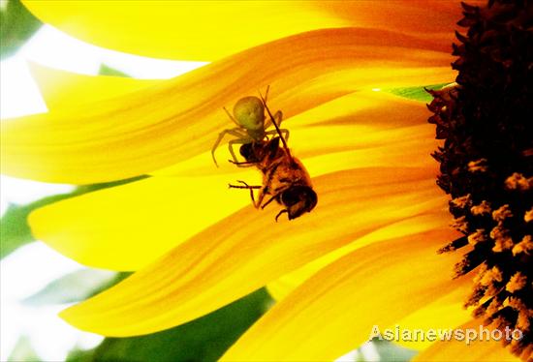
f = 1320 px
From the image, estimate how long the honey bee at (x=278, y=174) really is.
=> 14 millimetres
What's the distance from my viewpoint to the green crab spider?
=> 139 millimetres
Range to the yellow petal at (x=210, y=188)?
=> 158 millimetres
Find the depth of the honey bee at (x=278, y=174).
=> 148 millimetres
